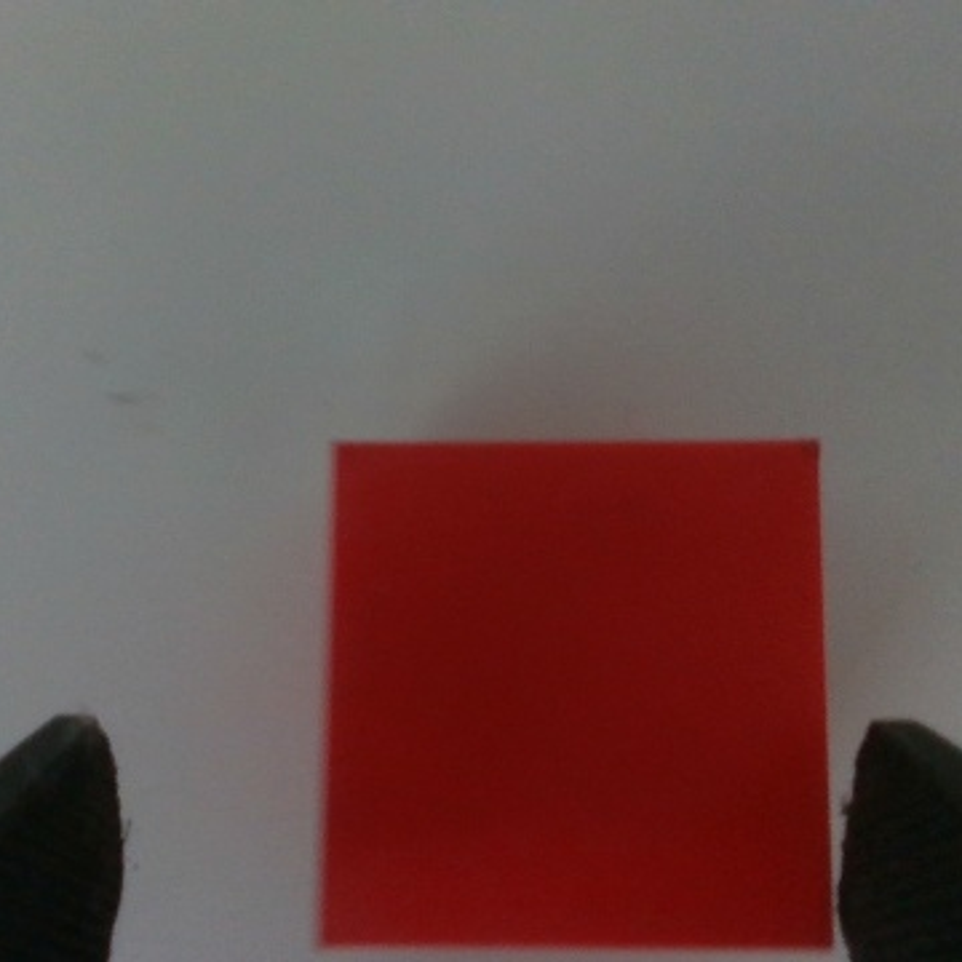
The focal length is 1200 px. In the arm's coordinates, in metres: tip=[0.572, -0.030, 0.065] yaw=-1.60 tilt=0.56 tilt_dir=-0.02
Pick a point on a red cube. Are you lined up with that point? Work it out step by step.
Red cube: at (573, 688)
Going straight down, the gripper lands at: (473, 813)
Gap right in the picture ≈ 0.011 m
Gap up in the picture ≈ 0.012 m
Picture right, in the arm's axes = (cos(yaw), sin(yaw)) = (cos(-1.60), sin(-1.60)) = (-0.029, -1.000)
Picture up, in the arm's axes = (-sin(yaw), cos(yaw)) = (1.000, -0.029)
Move = gap right × picture right + gap up × picture up = 0.011 × (-0.029, -1.000) + 0.012 × (1.000, -0.029) = (0.012, -0.011) m
Target = tip + move = (0.572, -0.030) + (0.012, -0.011) = (0.584, -0.041) m
Distance to move = √(0.012² + (-0.011)²) = 0.016 m
Lined up (within 0.02 m)? 0.016 < 0.02, so yes
